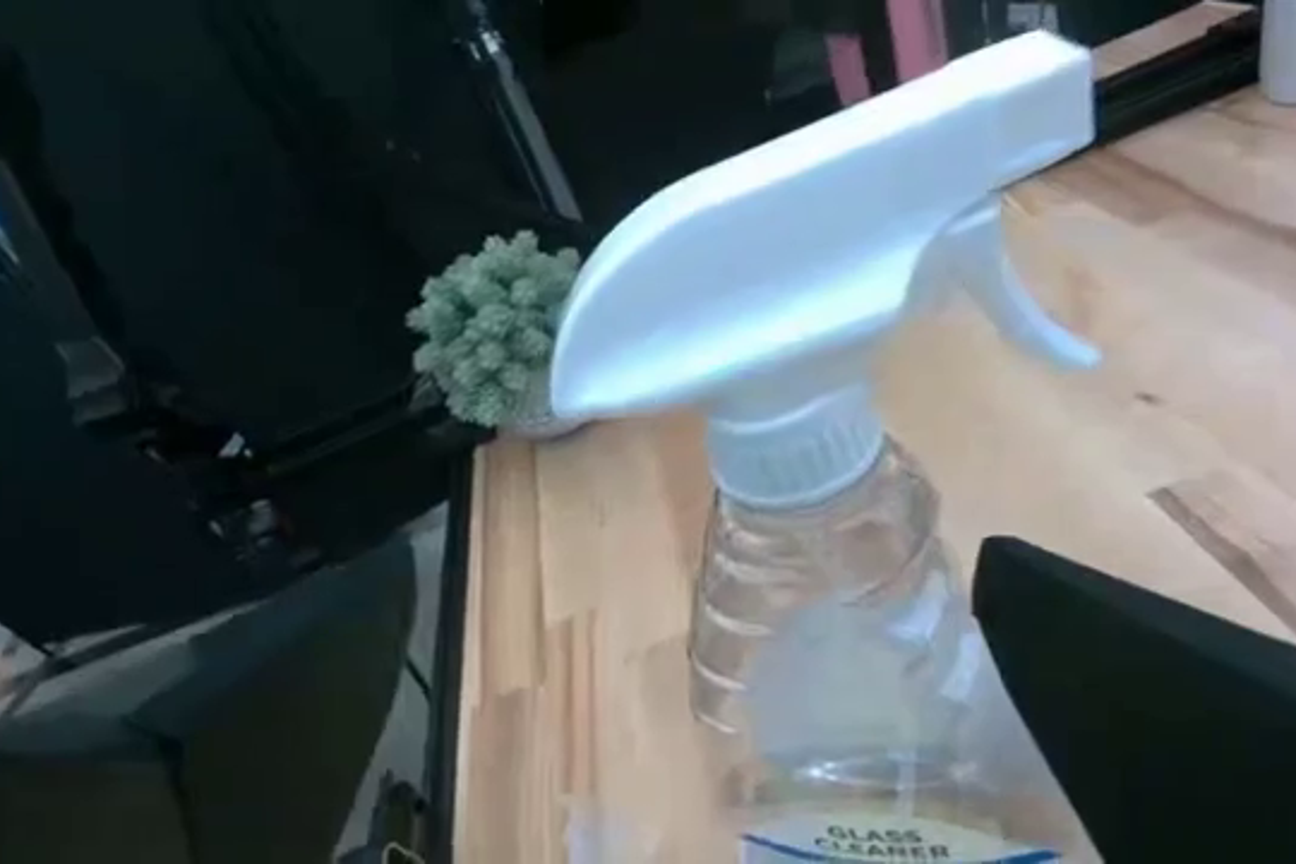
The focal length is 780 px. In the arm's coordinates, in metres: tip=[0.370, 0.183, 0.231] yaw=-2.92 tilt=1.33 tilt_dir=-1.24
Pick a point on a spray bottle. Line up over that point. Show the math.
Spray bottle: at (747, 286)
Where the gripper would land: below the picture
Gap right in the picture ~ 0.020 m
Gap up in the picture ~ 0.038 m
Picture right, in the arm's axes = (cos(yaw), sin(yaw)) = (cos(-2.92), sin(-2.92)) = (-0.976, -0.220)
Picture up, in the arm's axes = (-sin(yaw), cos(yaw)) = (0.220, -0.976)
Move = gap right * picture right + gap up * picture up = 0.020 * (-0.976, -0.220) + 0.038 * (0.220, -0.976) = (-0.011, -0.041) m
Goal = tip + move = (0.370, 0.183) + (-0.011, -0.041) = (0.359, 0.142) m
Length of the move = sqrt((-0.011)**2 + (-0.041)**2) = 0.042 m
Lined up already (within 0.02 m)? 0.042 >= 0.02, so no
